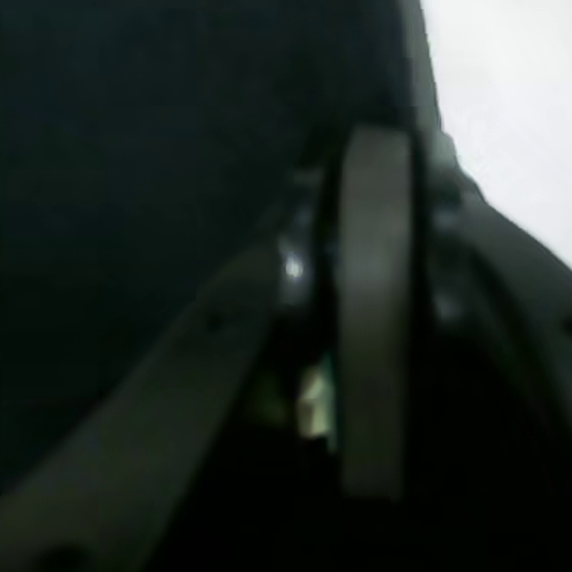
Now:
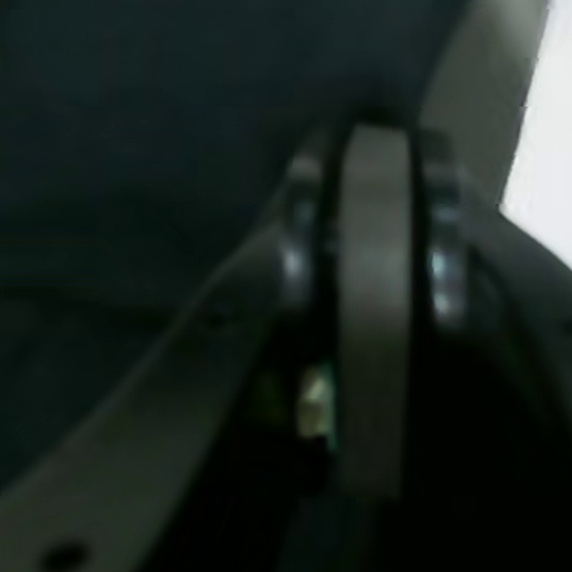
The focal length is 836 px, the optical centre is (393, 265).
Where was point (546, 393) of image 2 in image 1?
on the gripper
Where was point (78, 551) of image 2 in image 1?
on the gripper
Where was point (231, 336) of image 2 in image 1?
on the gripper
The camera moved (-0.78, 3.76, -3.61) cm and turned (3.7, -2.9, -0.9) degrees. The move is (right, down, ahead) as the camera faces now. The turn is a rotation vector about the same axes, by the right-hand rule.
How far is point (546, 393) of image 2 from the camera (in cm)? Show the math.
Match in image 1: it moves with the camera, so can't triangulate
Estimated depth ≈ 7.7 cm
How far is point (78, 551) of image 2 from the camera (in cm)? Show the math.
Match in image 1: it moves with the camera, so can't triangulate
Estimated depth ≈ 6.0 cm
